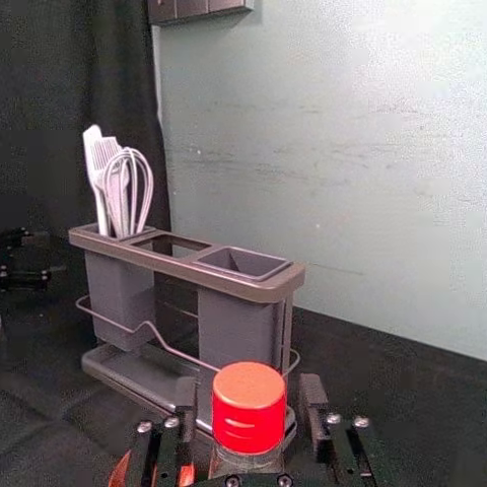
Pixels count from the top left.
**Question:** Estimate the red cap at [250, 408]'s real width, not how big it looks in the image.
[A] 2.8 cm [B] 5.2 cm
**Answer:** [A]

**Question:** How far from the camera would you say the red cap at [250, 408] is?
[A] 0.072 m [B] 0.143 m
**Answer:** [B]

